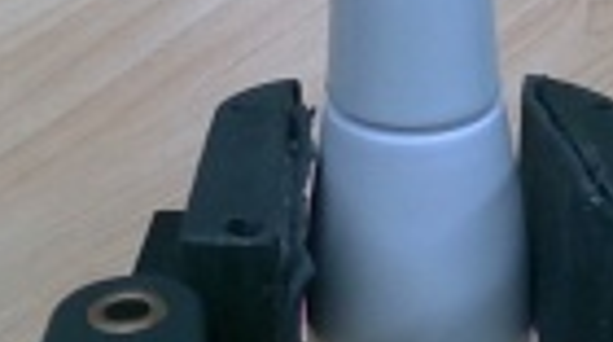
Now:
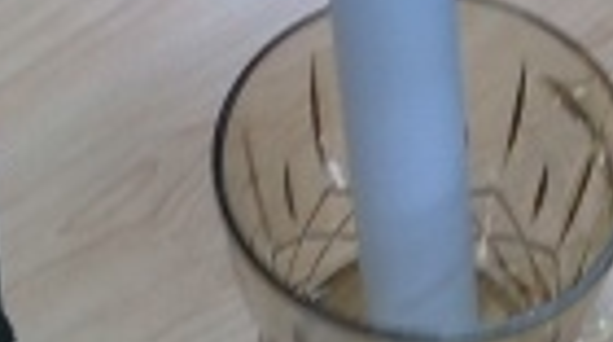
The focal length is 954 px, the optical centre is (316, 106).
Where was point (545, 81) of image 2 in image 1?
out of view
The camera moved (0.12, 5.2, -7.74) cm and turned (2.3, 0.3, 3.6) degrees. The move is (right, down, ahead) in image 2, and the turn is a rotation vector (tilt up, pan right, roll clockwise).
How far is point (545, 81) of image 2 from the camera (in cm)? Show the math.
In image 1: out of view, so can't triangulate
Estimated depth ~ 19.5 cm
